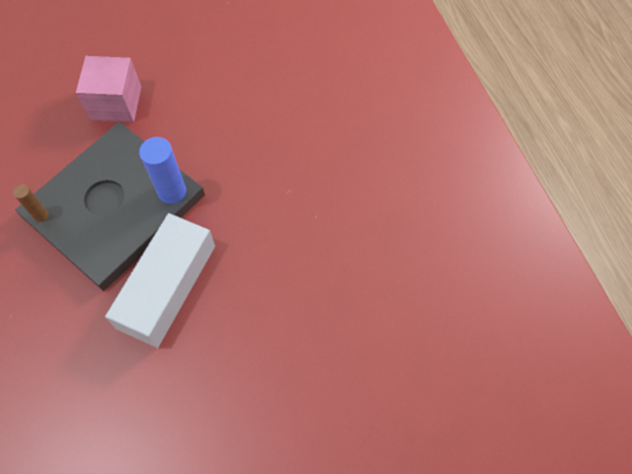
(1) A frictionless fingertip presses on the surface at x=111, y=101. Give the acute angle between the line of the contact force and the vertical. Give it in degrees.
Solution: 90
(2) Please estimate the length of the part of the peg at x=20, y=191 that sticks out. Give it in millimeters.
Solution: 45
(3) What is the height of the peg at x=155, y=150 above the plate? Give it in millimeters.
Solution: 67
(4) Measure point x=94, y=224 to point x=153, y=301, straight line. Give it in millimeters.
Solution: 104
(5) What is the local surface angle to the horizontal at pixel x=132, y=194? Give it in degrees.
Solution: 0
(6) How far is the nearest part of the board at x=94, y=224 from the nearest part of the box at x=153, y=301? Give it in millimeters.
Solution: 5
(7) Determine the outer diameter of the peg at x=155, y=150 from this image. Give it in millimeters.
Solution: 26
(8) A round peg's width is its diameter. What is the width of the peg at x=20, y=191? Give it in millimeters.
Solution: 13
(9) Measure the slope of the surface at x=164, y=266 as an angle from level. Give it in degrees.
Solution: 0
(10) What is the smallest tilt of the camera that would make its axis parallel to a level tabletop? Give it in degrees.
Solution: 65
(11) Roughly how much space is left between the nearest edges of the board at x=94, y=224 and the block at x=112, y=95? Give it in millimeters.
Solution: 10
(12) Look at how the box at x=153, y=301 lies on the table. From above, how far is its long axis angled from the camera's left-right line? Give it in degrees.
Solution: 66
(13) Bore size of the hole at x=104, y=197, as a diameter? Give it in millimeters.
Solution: 37
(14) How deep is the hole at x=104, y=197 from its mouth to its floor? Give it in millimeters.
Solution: 6
